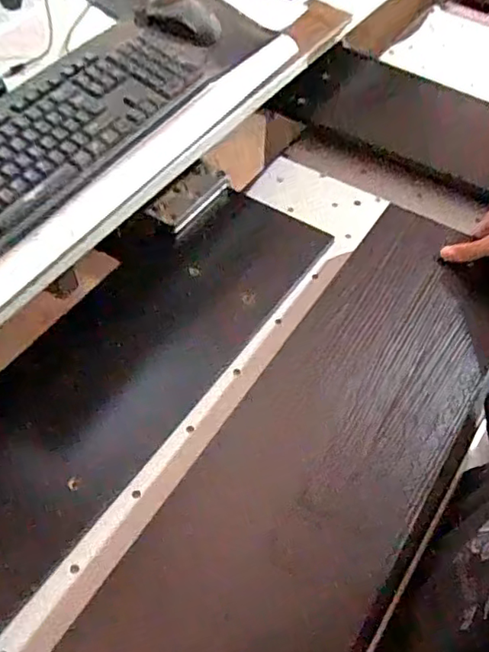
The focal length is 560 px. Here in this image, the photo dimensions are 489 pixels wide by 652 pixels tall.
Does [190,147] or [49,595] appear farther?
[190,147]

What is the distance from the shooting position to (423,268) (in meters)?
0.724

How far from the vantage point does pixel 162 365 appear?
2.499ft

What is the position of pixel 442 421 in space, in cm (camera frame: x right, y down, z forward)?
(21.1, 10.5, 57.3)

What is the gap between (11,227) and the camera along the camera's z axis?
60.8 cm

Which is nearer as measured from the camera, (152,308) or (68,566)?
(68,566)

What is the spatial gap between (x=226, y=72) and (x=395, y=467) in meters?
0.565

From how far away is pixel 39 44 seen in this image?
804mm

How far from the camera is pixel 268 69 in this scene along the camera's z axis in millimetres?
865

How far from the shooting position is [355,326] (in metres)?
0.661

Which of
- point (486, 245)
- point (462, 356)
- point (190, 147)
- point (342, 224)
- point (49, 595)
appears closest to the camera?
point (49, 595)

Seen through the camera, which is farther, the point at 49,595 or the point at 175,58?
the point at 175,58

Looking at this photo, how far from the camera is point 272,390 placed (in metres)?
0.602

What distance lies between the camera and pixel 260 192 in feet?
3.011

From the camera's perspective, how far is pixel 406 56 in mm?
1245

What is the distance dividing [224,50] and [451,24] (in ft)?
2.270

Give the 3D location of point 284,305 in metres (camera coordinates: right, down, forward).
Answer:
(0.056, -0.017, 0.776)

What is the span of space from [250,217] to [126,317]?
0.825 ft

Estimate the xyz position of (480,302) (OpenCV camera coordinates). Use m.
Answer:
(0.285, -0.020, 0.678)

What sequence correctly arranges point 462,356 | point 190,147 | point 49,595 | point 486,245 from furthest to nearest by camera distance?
1. point 190,147
2. point 486,245
3. point 462,356
4. point 49,595

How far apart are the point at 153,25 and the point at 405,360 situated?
53.9cm

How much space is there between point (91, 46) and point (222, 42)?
175mm

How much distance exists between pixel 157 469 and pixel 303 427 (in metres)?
0.172
